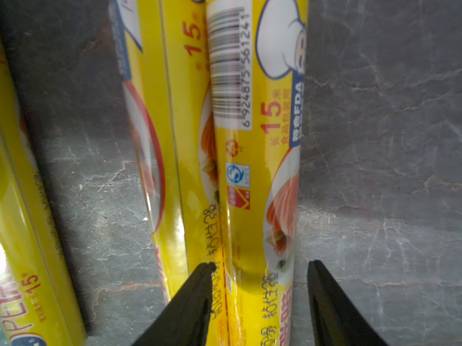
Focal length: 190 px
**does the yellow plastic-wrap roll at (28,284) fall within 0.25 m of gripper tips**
yes

